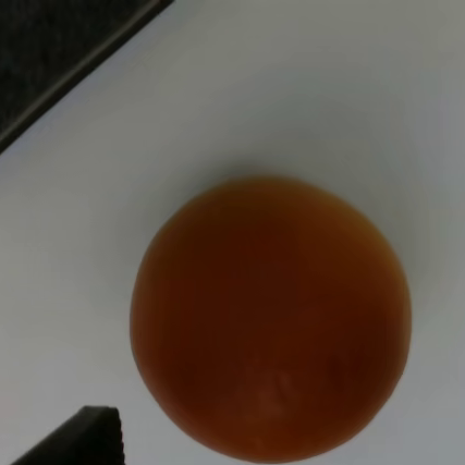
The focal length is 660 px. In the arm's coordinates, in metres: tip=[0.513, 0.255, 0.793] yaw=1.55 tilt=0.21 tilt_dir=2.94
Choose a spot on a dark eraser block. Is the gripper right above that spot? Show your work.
Dark eraser block: at (21, 53)
Spot straight below the gripper: (321, 423)
Gap right in the image ≈ -0.059 m
Gap up in the image ≈ 0.070 m
Image right, in the arm's axes = (cos(yaw), sin(yaw)) = (cos(1.55), sin(1.55)) = (0.021, 1.000)
Image up, in the arm's axes = (-sin(yaw), cos(yaw)) = (-1.000, 0.021)
Move = gap right * image right + gap up * image up = -0.059 * (0.021, 1.000) + 0.070 * (-1.000, 0.021) = (-0.071, -0.058) m
Goal = tip + move = (0.513, 0.255) + (-0.071, -0.058) = (0.442, 0.197) m
Length of the move = sqrt((-0.071)^2 + (-0.058)^2) = 0.092 m
Lined up (within 0.02 m)? 0.092 >= 0.02, so no
